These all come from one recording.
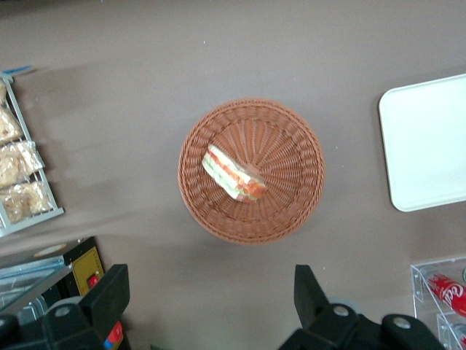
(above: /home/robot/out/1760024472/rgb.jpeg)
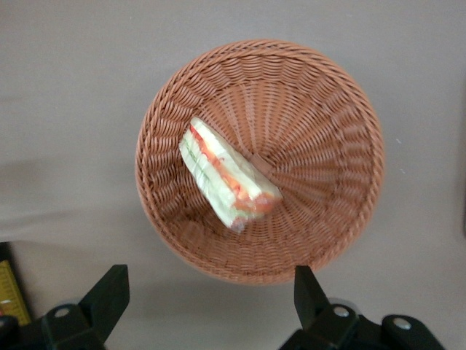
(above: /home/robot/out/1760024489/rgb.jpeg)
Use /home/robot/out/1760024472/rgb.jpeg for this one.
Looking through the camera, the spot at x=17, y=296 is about 18.7 inches away.
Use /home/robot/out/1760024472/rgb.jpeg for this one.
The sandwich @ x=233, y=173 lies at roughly 20.2 inches from the camera.
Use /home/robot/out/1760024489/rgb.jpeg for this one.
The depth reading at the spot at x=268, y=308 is 17.3 inches.
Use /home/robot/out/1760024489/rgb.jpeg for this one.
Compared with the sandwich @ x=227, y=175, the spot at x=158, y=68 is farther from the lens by 2.9 inches.
